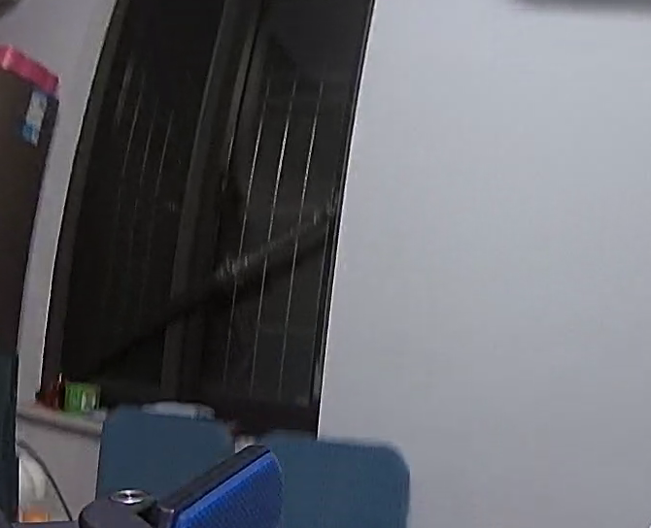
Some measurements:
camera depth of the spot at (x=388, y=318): 1.57 metres
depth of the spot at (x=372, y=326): 1.58 metres
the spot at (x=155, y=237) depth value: 1.92 metres
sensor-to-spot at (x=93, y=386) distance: 1.87 metres
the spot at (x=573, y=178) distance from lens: 1.46 metres
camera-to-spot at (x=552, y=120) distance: 1.50 metres
